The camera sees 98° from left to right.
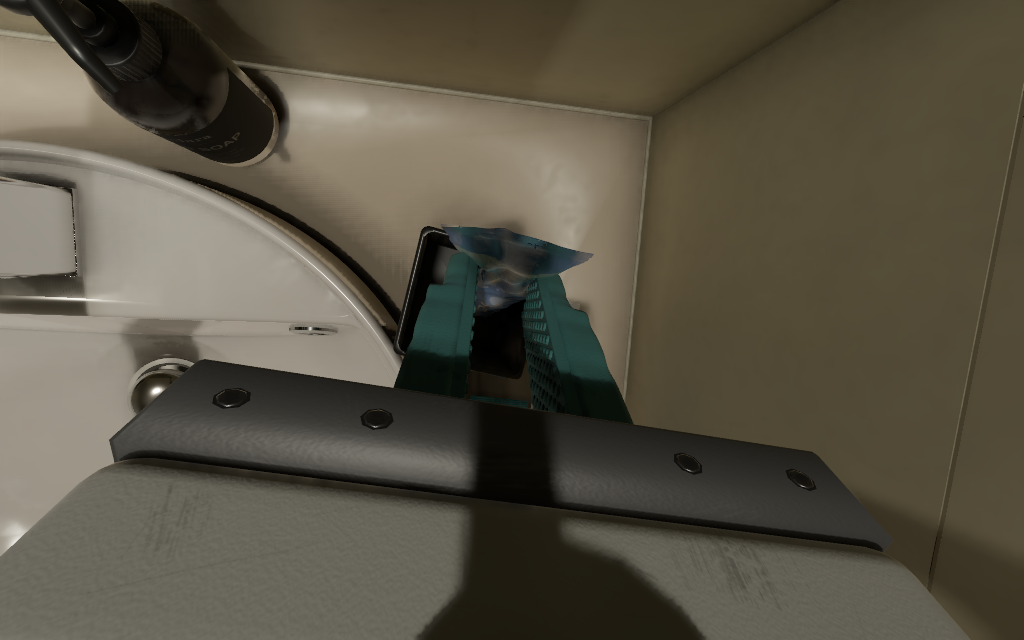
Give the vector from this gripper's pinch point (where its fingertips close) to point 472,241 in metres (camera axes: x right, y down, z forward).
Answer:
(-0.008, -0.011, -0.047)

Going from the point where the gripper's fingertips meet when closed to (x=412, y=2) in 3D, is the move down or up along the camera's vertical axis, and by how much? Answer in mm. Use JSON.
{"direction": "up", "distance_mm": 153}

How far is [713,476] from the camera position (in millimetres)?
72

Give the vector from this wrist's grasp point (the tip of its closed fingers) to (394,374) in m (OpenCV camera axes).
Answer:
(-0.073, 0.049, 0.110)

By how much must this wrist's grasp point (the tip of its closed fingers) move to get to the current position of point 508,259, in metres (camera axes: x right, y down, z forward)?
(0.003, -0.006, -0.043)

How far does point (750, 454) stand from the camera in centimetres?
7.9

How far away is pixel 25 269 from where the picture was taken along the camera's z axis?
22.1 centimetres

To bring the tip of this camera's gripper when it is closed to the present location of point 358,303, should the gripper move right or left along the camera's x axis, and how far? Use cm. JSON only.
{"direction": "left", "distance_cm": 9.2}

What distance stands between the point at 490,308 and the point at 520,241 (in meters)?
0.145

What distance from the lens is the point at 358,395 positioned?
0.233ft

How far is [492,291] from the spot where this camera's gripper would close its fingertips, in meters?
0.026

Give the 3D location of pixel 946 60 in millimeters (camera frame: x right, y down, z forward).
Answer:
(161, -96, 165)

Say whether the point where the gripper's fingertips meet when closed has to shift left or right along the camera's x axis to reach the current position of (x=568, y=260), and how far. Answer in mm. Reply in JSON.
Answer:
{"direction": "right", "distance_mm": 22}

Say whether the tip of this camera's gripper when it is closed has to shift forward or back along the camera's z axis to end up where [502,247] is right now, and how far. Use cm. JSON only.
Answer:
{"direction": "back", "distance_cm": 4.8}

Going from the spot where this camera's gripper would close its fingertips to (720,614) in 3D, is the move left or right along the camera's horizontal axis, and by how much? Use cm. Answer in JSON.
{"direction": "right", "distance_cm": 2.8}

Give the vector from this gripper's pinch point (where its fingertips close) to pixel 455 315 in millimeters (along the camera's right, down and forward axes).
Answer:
(-11, 12, -60)

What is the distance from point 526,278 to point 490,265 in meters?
0.014

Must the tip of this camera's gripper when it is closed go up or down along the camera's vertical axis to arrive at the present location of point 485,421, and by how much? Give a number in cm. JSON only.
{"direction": "down", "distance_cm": 3.0}

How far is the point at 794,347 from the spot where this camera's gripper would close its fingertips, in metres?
0.157
